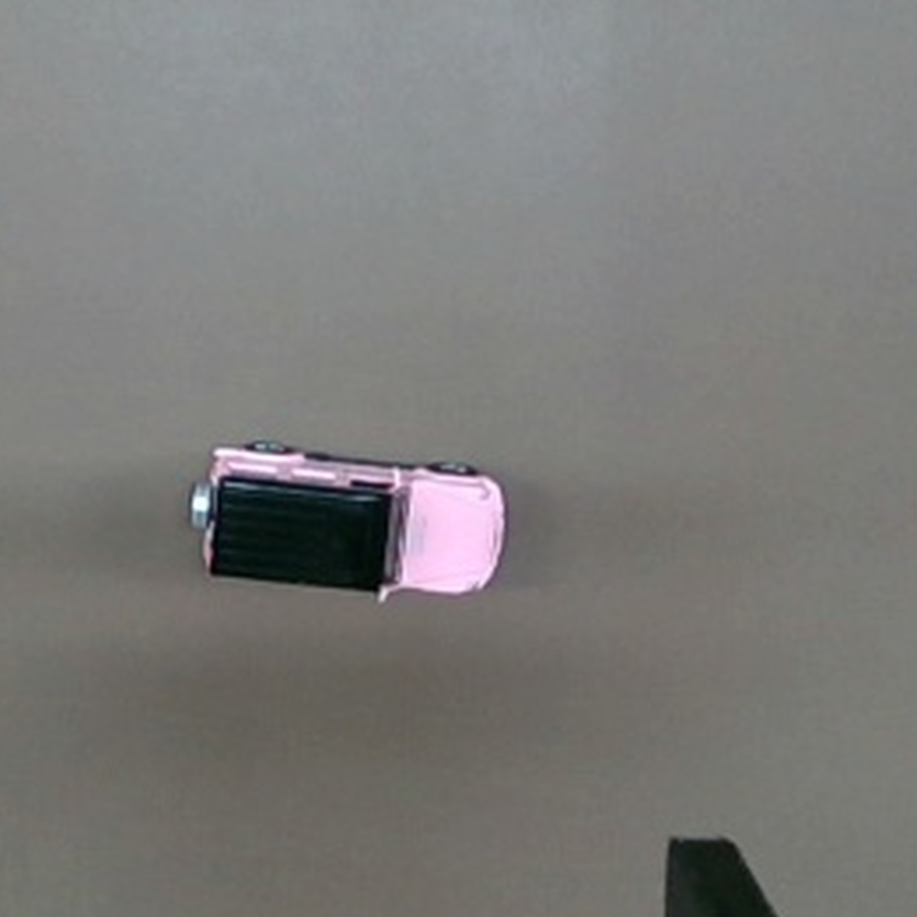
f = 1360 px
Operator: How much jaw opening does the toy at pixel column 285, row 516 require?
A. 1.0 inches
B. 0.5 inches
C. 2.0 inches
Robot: C. 2.0 inches
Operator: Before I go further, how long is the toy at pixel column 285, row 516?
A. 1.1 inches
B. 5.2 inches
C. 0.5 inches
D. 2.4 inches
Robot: B. 5.2 inches
